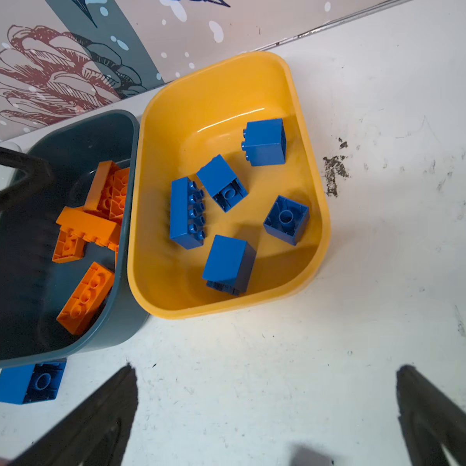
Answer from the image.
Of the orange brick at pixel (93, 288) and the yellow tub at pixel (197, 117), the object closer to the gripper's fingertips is the orange brick.
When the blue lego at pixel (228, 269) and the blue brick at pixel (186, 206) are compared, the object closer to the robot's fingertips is the blue lego.
